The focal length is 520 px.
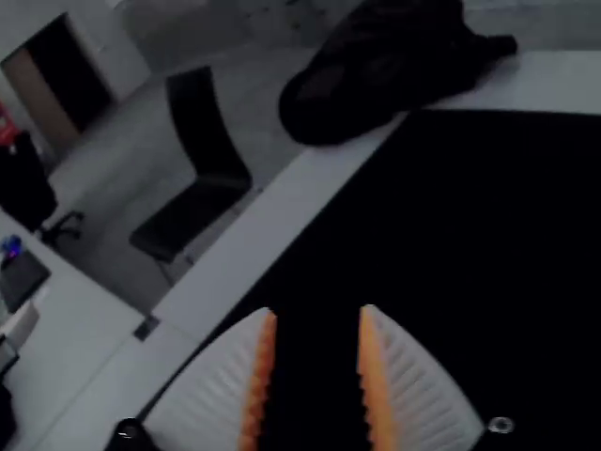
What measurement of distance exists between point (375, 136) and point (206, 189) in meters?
1.13

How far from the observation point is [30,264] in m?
1.39

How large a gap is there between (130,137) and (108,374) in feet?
17.39

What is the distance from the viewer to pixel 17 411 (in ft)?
2.67

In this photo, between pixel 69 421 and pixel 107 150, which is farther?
pixel 107 150

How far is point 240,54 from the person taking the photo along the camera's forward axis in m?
6.00

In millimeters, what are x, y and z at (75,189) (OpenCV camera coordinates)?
(-2593, -514, 5268)

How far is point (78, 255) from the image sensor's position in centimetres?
366.2

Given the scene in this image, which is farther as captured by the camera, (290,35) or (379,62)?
(290,35)

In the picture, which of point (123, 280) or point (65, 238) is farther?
point (65, 238)

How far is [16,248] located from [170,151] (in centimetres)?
280.3

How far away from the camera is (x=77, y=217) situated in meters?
4.23

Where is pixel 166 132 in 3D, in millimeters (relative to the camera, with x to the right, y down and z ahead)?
(-1399, -1026, 4925)

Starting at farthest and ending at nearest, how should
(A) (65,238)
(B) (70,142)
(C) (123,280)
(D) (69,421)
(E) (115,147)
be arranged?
(B) (70,142)
(E) (115,147)
(A) (65,238)
(C) (123,280)
(D) (69,421)

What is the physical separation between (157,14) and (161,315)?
22.295 ft

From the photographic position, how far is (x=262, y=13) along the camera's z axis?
4873 millimetres

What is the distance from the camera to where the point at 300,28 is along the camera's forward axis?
4.51 m

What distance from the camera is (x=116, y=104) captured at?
25.772 ft

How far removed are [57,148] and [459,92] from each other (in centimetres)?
765.6

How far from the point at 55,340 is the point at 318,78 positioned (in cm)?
75.3

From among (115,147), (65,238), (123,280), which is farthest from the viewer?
(115,147)

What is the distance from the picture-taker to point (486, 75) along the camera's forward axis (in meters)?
0.91

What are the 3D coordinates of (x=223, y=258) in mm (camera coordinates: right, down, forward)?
(-142, 40, 867)
